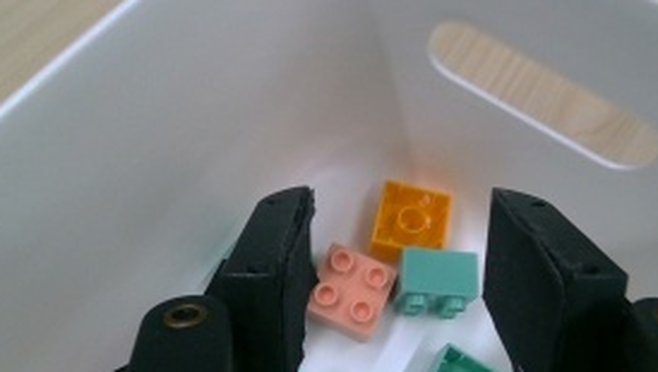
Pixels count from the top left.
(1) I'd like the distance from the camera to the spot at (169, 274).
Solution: 8.1 inches.
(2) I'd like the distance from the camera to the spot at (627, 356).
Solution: 2.6 inches.
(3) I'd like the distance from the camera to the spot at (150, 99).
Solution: 5.6 inches.
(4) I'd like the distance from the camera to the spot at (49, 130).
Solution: 4.7 inches.
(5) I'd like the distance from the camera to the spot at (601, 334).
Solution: 2.8 inches.
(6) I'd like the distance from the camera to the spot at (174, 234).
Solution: 7.6 inches.
